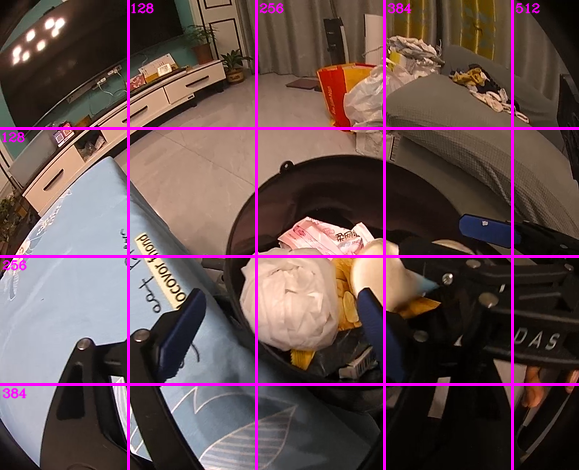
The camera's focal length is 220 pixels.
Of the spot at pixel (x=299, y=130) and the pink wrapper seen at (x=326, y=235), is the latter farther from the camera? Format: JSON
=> {"value": false}
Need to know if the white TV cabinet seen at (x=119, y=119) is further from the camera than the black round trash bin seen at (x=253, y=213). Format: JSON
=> {"value": true}
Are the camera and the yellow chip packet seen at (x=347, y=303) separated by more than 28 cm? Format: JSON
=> {"value": false}
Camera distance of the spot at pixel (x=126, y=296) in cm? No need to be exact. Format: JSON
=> {"value_cm": 16}
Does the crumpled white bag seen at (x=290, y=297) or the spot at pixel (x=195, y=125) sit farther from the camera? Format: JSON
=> {"value": "spot at pixel (x=195, y=125)"}
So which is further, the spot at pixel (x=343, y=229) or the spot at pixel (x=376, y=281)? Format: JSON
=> {"value": "spot at pixel (x=343, y=229)"}
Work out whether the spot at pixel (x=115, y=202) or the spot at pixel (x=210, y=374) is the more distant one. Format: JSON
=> {"value": "spot at pixel (x=115, y=202)"}
